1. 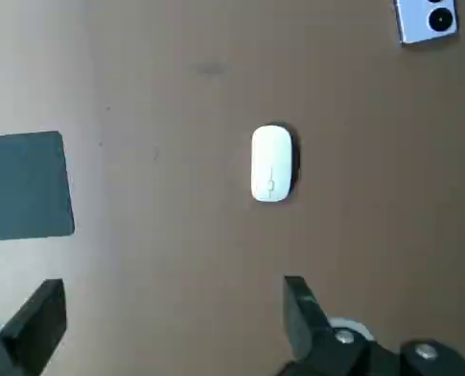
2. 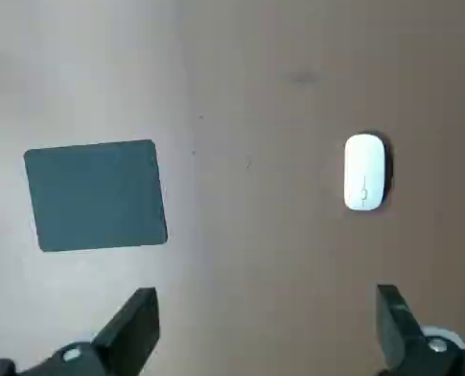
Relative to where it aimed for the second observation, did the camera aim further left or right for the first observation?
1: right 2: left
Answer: 1
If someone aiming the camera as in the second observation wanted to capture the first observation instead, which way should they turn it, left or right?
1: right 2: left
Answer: 1
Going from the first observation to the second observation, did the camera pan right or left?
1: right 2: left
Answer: 2
